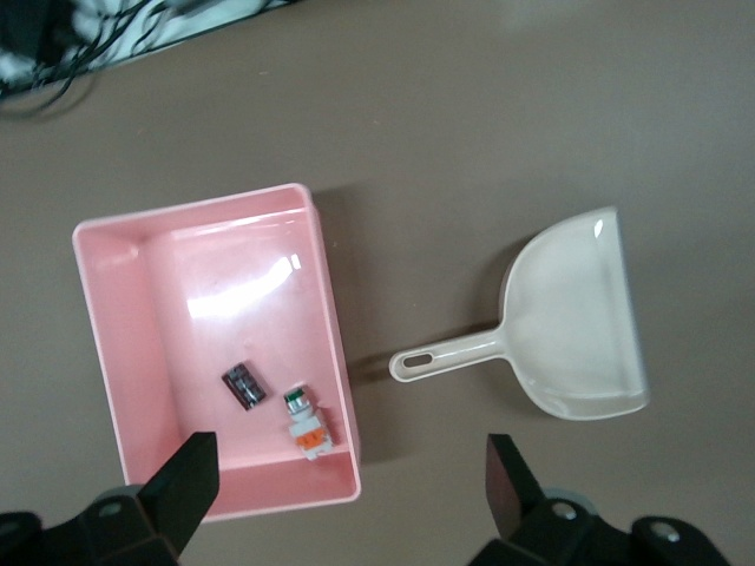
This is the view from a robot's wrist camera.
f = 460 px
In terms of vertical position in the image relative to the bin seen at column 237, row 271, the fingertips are further down.
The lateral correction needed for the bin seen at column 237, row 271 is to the left.
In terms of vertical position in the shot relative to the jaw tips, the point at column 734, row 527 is further down.
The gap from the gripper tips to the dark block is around 40.9 centimetres.
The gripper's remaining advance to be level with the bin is 38.6 centimetres.
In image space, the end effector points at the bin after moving up.
